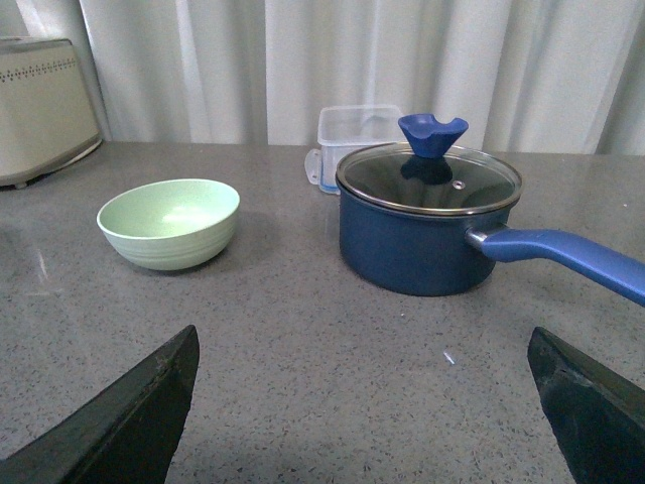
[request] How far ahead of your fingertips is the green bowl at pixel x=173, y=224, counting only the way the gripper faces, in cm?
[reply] Approximately 32.6 cm
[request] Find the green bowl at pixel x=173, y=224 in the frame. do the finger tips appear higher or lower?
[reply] Lower
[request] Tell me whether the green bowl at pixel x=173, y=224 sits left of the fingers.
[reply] Yep
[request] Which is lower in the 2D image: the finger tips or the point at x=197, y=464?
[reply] The point at x=197, y=464
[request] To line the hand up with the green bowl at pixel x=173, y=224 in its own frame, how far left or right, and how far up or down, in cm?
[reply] 17.7 cm left; 13.4 cm down
